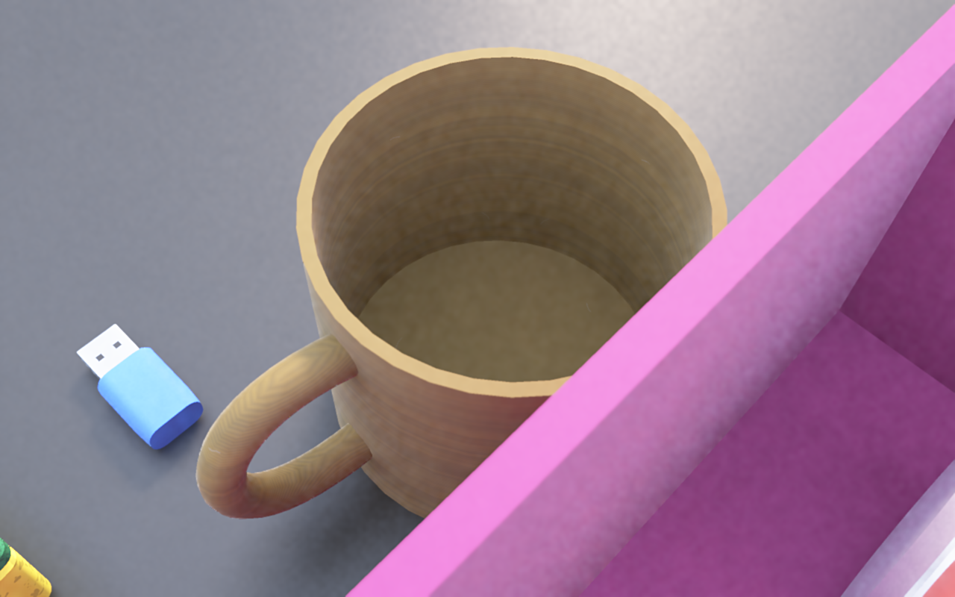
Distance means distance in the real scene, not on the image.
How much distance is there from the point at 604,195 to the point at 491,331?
0.05 metres

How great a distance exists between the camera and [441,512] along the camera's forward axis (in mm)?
134

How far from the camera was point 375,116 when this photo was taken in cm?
23.3

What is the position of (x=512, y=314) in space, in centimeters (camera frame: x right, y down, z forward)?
(1.0, 0.4, 28.4)

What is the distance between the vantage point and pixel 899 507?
0.848ft

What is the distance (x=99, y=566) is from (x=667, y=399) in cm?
15.2

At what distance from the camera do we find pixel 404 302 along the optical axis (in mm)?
285

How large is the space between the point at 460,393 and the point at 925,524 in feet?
0.29

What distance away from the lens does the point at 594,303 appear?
0.29 metres

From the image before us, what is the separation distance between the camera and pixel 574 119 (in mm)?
248

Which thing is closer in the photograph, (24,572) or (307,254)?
(307,254)

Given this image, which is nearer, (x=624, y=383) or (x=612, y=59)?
(x=624, y=383)

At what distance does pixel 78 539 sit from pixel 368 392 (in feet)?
0.30

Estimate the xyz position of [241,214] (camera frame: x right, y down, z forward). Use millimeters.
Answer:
(-68, -24, 305)

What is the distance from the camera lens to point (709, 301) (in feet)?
0.49

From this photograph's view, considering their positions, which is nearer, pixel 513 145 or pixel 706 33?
pixel 513 145

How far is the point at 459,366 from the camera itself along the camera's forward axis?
275mm
